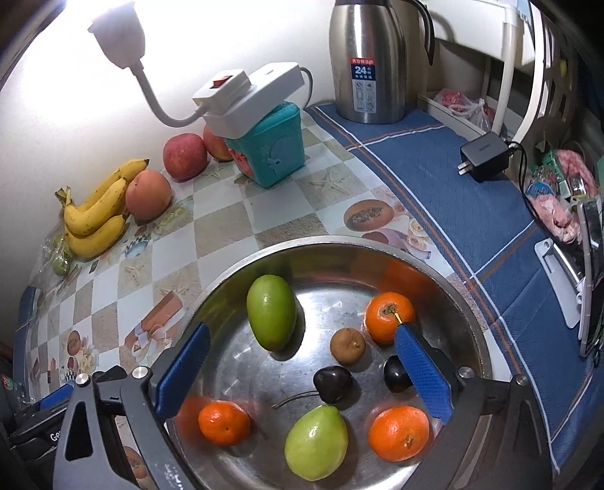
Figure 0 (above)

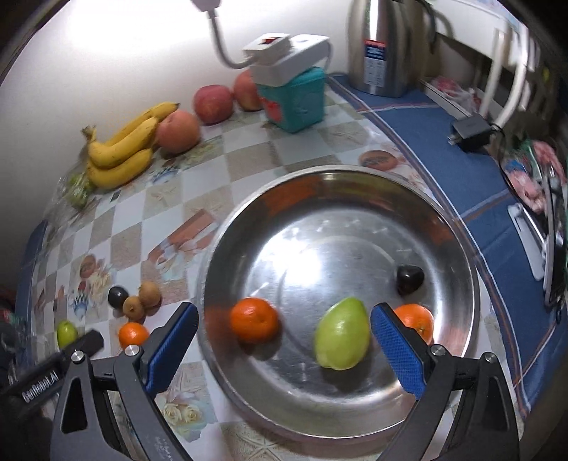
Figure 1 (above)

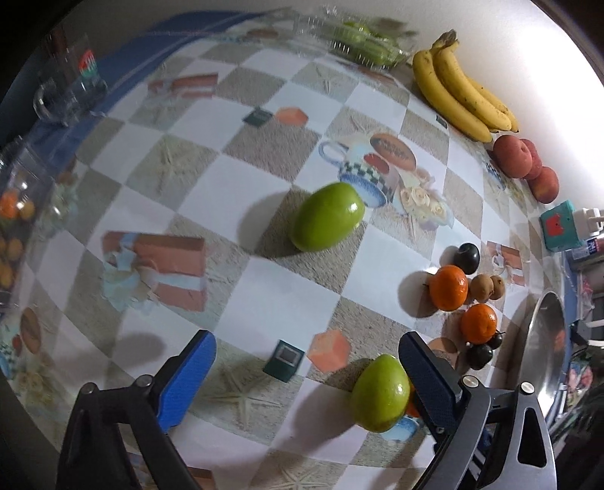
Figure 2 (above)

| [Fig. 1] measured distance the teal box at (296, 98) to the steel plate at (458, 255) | 9.9 inches. |
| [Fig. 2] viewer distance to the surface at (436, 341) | 6.6 inches. |
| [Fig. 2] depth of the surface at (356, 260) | 6.6 inches. |
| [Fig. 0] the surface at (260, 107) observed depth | 7.3 inches. |
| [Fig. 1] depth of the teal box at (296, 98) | 9.0 inches. |
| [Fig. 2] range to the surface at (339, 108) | 7.8 inches. |
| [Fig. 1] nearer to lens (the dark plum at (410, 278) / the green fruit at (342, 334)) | The green fruit. |
